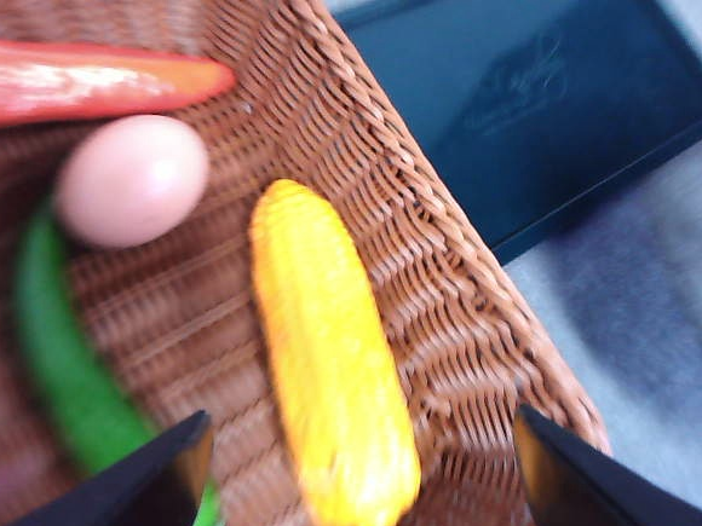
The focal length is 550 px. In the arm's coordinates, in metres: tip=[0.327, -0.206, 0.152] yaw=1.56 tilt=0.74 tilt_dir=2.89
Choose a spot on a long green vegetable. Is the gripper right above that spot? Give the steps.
Long green vegetable: at (70, 376)
Spot straight below the gripper: (325, 448)
Offset right in the image ≈ -0.088 m
Offset up in the image ≈ 0.024 m
Image right, in the arm's axes = (cos(yaw), sin(yaw)) = (cos(1.56), sin(1.56)) = (0.011, 1.000)
Image up, in the arm's axes = (-sin(yaw), cos(yaw)) = (-1.000, 0.011)
Move = offset right × image right + offset up × image up = -0.088 × (0.011, 1.000) + 0.024 × (-1.000, 0.011) = (-0.025, -0.088) m
New position = tip + move = (0.327, -0.206) + (-0.025, -0.088) = (0.302, -0.294) m
Distance to move = √((-0.025)² + (-0.088)²) = 0.091 m
Lined up (within 0.02 m)? 0.091 ≥ 0.02, so no
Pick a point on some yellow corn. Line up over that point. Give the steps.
Yellow corn: at (332, 399)
Spot straight below the gripper: (325, 448)
Offset right in the image ≈ 0.002 m
Offset up in the image ≈ 0.016 m
Image right, in the arm's axes = (cos(yaw), sin(yaw)) = (cos(1.56), sin(1.56)) = (0.011, 1.000)
Image up, in the arm's axes = (-sin(yaw), cos(yaw)) = (-1.000, 0.011)
Move = offset right × image right + offset up × image up = 0.002 × (0.011, 1.000) + 0.016 × (-1.000, 0.011) = (-0.016, 0.002) m
New position = tip + move = (0.327, -0.206) + (-0.016, 0.002) = (0.311, -0.204) m
Distance to move = √((-0.016)² + 0.002²) = 0.016 m
Lined up already (within 0.02 m)? 0.016 < 0.02, so yes
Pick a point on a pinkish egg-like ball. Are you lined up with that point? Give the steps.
Pinkish egg-like ball: at (133, 179)
Spot straight below the gripper: (325, 448)
Offset right in the image ≈ -0.075 m
Offset up in the image ≈ 0.098 m
Image right, in the arm's axes = (cos(yaw), sin(yaw)) = (cos(1.56), sin(1.56)) = (0.011, 1.000)
Image up, in the arm's axes = (-sin(yaw), cos(yaw)) = (-1.000, 0.011)
Move = offset right × image right + offset up × image up = -0.075 × (0.011, 1.000) + 0.098 × (-1.000, 0.011) = (-0.099, -0.074) m
New position = tip + move = (0.327, -0.206) + (-0.099, -0.074) = (0.228, -0.280) m
Distance to move = √((-0.099)² + (-0.074)²) = 0.124 m
Lined up (within 0.02 m)? 0.124 ≥ 0.02, so no
